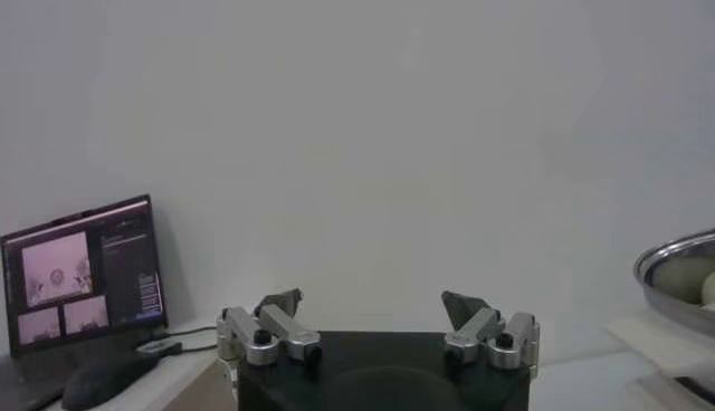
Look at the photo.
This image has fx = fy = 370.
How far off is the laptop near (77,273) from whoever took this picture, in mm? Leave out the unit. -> 677
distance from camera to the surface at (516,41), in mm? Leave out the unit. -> 591
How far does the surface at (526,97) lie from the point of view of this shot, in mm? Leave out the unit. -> 593
